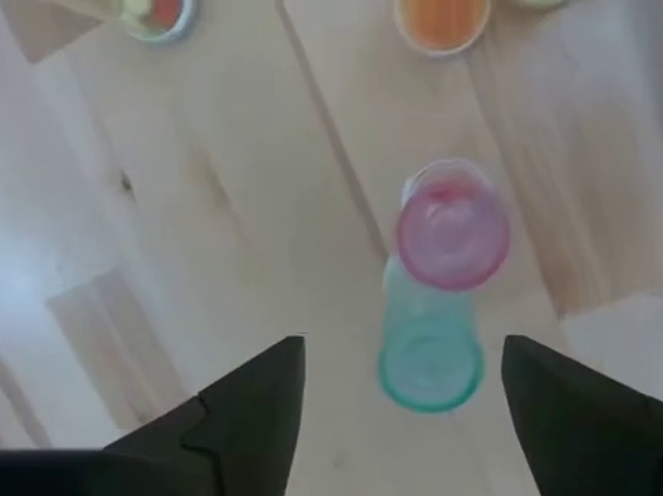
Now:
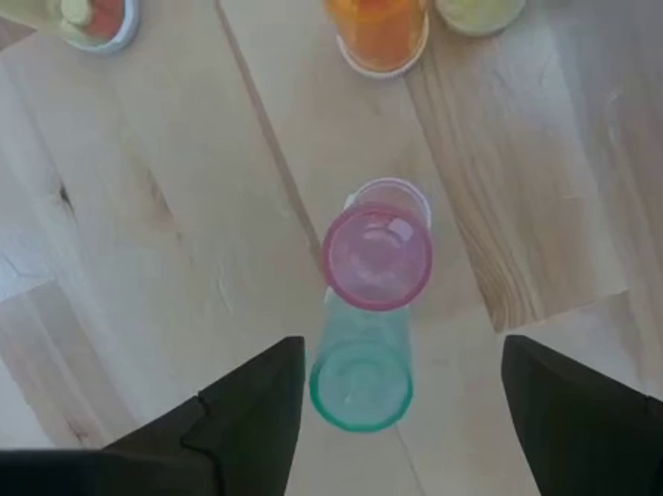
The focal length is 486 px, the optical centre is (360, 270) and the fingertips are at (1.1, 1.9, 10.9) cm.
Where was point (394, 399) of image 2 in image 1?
[461, 380]
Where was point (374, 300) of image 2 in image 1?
[451, 278]
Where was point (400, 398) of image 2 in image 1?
[467, 378]
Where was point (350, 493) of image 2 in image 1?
[416, 471]
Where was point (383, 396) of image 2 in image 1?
[450, 377]
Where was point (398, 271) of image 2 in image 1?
[472, 251]
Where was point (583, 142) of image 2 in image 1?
[654, 115]
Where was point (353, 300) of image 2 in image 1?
[429, 278]
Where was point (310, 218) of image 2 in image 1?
[369, 202]
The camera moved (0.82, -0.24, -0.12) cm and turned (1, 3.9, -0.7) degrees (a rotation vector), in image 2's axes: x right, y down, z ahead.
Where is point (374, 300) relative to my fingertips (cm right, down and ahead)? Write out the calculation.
Match in image 1: (451, 278)
Lens distortion: small
With the camera's turn undone = (451, 278) rotated by (-1, -3.9, 0.7) degrees = (417, 287)
Parallax in x = 417 - 374 = 43 px
Pixels from centre = 417 - 360 = 57 px
Depth = (focal length · move right - pixels from centre · move ahead) / parallax = (486 · 0.82 - 57 · (-0.12)) / 43 = (398.52 - (-6.84)) / 43 = 405.36 / 43 = 9.4 cm
Right of the camera = (x - centre x) · depth / focal length = (374 - 360) · 9.4 / 486 = 0.3 cm
Down from the camera = (y - centre y) · depth / focal length = (300 - 270) · 9.4 / 486 = 0.6 cm
Offset = (right, down, depth) - fingertips = (0.3, 0.6, 9.4) - (1.1, 1.9, 10.9) = (-0.8, -1.3, -1.5) cm
Between the fingers? maybe
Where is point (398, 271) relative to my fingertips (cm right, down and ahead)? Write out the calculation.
Match in image 1: (472, 251)
Lens distortion: small
With the camera's turn undone = (472, 251) rotated by (-1, -3.9, 0.7) degrees = (438, 261)
Parallax in x = 438 - 398 = 40 px
Pixels from centre = 438 - 360 = 78 px
Depth = (focal length · move right - pixels from centre · move ahead) / parallax = (486 · 0.82 - 78 · (-0.12)) / 40 = (398.52 - (-9.36)) / 40 = 407.88 / 40 = 10.2 cm
Right of the camera = (x - centre x) · depth / focal length = (398 - 360) · 10.2 / 486 = 0.8 cm
Down from the camera = (y - centre y) · depth / focal length = (271 - 270) · 10.2 / 486 = 0.0 cm
Offset = (right, down, depth) - fingertips = (0.8, 0.0, 10.2) - (1.1, 1.9, 10.9) = (-0.3, -1.9, -0.7) cm
Between the fingers? no
